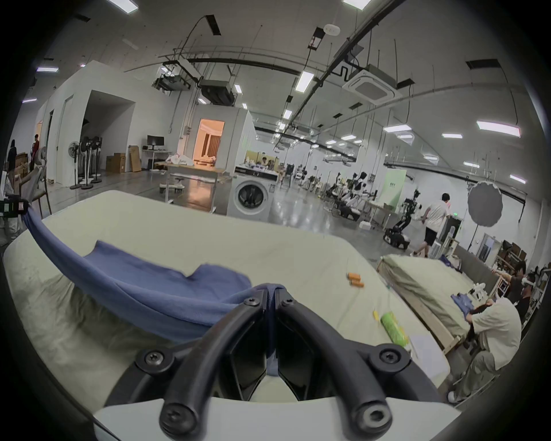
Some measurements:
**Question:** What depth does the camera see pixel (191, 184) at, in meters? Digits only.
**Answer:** 4.15

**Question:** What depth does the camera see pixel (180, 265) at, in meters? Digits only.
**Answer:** 0.51

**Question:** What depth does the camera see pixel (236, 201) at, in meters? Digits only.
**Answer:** 2.20

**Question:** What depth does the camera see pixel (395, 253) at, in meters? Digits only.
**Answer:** 2.90

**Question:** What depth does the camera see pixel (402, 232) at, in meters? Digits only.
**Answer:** 3.65

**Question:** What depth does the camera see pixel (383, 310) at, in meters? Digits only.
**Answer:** 0.50

